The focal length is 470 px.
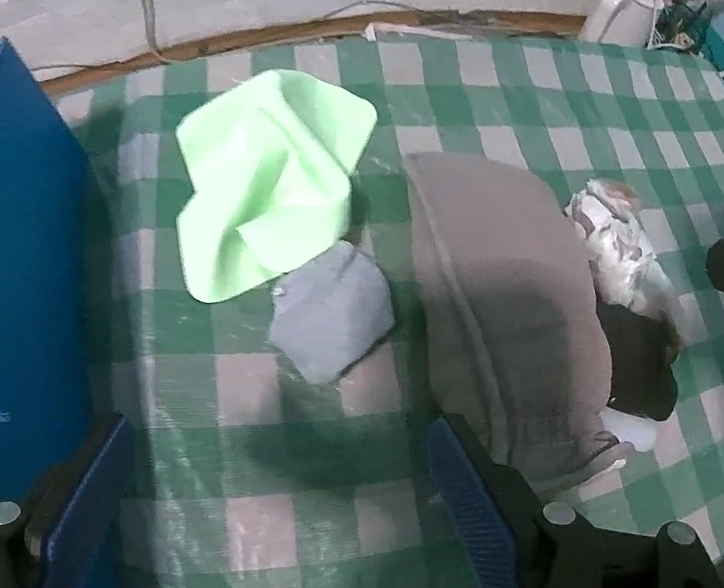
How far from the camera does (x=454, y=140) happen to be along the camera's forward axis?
291 mm

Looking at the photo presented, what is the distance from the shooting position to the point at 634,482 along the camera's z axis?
0.711 feet

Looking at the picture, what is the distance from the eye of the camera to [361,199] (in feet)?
0.875

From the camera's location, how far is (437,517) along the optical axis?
20.5cm

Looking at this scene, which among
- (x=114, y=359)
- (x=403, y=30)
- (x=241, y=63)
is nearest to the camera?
(x=114, y=359)

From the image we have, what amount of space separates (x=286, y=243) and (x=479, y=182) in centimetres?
11.4

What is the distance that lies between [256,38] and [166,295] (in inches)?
29.51

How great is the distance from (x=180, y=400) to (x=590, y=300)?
0.655ft

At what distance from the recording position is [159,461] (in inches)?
7.33

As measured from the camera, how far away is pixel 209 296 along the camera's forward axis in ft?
0.720

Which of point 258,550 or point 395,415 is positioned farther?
point 395,415

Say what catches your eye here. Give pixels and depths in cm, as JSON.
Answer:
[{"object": "small grey cloth", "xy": [331, 315], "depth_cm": 20.1}, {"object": "checked table", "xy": [625, 114], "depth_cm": 32.4}]

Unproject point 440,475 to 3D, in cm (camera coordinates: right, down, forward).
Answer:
(1.9, 4.2, 10.3)

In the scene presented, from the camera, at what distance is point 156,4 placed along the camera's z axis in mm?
648

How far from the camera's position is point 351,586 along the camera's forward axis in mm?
184

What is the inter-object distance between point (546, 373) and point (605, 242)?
4.04 inches

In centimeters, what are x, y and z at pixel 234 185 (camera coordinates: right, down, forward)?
(-6.4, -5.5, 22.6)

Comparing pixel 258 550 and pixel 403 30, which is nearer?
pixel 258 550
